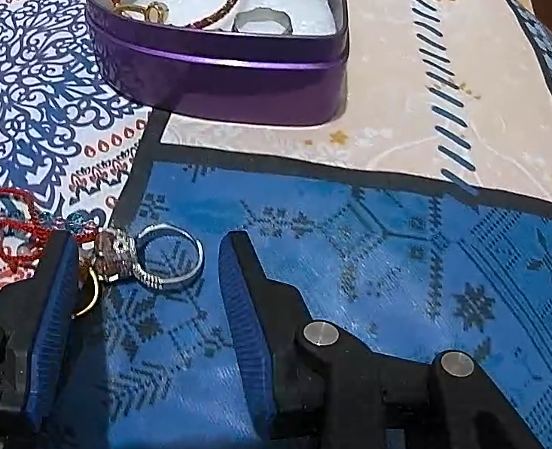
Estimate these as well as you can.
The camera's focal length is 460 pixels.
distance from camera to pixel (141, 247):
5 inches
pixel (414, 130) or pixel (35, 282) farther away:
Pixel (414, 130)
range pixel (516, 123) to pixel (357, 16):
3 inches
pixel (357, 16) camera range:
8 inches
distance between pixel (35, 282) and pixel (519, 211):
6 inches
camera depth of pixel (516, 123):
7 inches
pixel (519, 211) camera range:
6 inches
